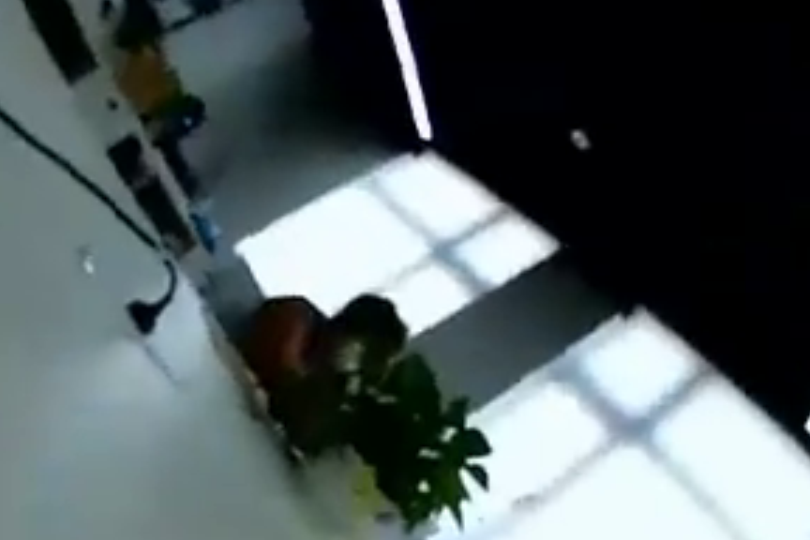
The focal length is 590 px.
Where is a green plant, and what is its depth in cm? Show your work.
Pixel: (414, 434)
Edges: (373, 379), (464, 501)
Size in the image = √((464 − 373)² + (501 − 379)²) = 152 px
Real size ≈ 30.5 cm
Distance = focal length × real size / size in the image = 590 × 30.5 / 152 = 118.4 cm
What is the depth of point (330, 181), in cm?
457.1
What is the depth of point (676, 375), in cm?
294.1
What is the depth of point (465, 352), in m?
3.274
